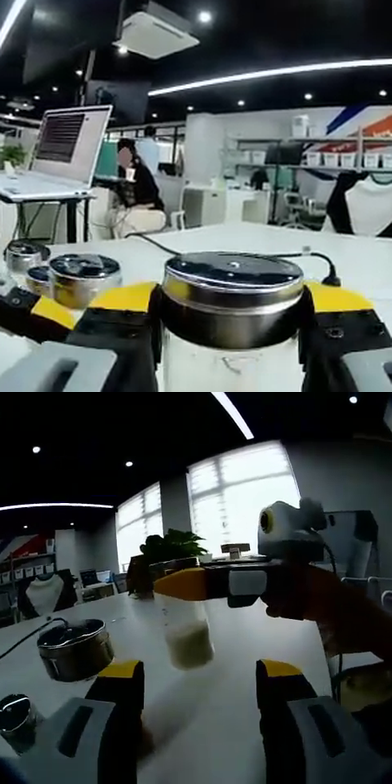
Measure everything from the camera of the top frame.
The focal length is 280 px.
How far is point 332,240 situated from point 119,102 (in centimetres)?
171.6

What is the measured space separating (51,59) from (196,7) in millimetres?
2800

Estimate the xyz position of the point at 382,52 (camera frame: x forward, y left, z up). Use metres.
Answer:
(2.972, -2.593, 1.965)

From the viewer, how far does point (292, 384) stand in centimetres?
21.5

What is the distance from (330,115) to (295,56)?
1724mm

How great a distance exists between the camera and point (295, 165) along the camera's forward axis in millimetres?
3884

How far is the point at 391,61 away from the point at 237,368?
3.936 meters

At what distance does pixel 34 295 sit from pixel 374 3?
3.437 m

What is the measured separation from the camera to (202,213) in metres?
3.642

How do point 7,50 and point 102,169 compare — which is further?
point 7,50

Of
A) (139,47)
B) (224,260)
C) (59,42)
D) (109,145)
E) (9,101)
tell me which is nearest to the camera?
(224,260)

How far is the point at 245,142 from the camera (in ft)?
18.066

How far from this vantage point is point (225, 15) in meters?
2.951

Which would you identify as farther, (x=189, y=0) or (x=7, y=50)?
(x=7, y=50)

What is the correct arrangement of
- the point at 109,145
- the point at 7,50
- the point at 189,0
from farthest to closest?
the point at 7,50
the point at 189,0
the point at 109,145

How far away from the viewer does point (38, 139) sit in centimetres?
89.1

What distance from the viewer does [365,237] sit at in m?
0.905

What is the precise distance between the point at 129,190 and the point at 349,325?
2532 millimetres

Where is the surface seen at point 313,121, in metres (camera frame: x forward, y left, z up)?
(5.043, -2.285, 1.436)

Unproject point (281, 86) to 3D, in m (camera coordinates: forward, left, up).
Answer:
(4.927, -1.612, 2.078)

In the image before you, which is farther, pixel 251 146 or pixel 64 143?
pixel 251 146

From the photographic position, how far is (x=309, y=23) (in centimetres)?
278.1

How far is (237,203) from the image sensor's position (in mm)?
3755
